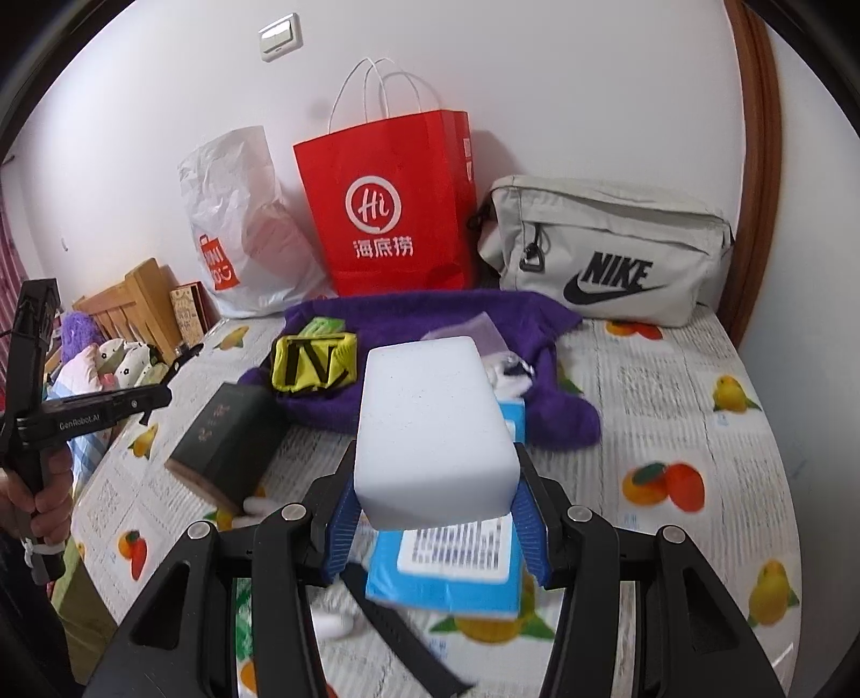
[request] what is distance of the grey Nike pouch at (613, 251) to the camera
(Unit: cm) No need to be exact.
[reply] 35 cm or so.
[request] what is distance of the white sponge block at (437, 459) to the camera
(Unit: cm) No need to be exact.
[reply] 9 cm or so.
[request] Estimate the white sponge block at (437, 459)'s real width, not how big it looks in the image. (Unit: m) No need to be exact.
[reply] I'd put it at 0.05 m.
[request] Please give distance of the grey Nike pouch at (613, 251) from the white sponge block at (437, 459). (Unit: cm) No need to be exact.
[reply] roughly 37 cm
